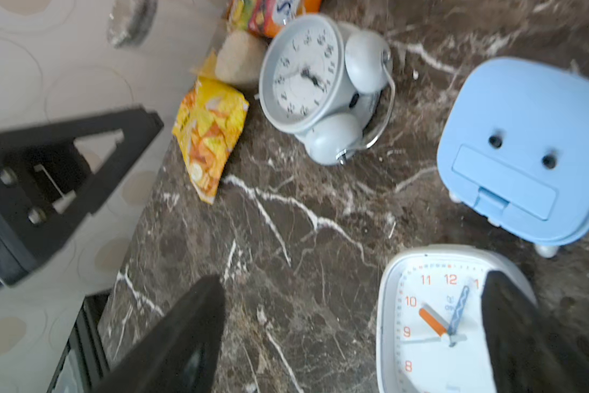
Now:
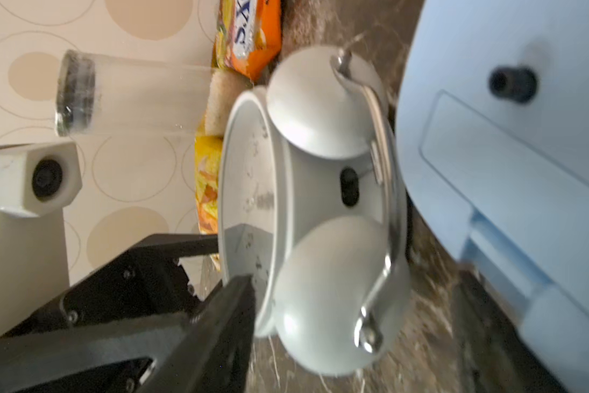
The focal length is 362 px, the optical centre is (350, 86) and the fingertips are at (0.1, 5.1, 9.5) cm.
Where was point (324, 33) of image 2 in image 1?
[373, 21]
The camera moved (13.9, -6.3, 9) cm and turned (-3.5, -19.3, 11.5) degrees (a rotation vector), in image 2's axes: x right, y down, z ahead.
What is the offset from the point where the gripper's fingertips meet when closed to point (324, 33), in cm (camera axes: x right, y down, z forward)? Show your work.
In image 1: (373, 21)
Lens distortion: small
Without the rotation = (373, 21) rotated by (3.5, 19.3, -11.5) degrees = (486, -25)
Disparity in x = 486 − 324 = 162 px
Pixels from centre = 486 − 350 = 136 px
Depth = (focal length × move right − pixels from centre × move ahead) / disparity = (362 × 13.9 − 136 × 9) / 162 = (5031.8 − 1224) / 162 = 3807.8 / 162 = 23.5 cm
Right of the camera ≈ -1.7 cm
Down from the camera ≈ -3.2 cm
From the fingertips = (right, down, depth) − fingertips = (-1.7, -3.2, 23.5) − (0.1, 5.1, 9.5) = (-1.8, -8.3, 14.0) cm
Would closing now pinch that exact spot? no
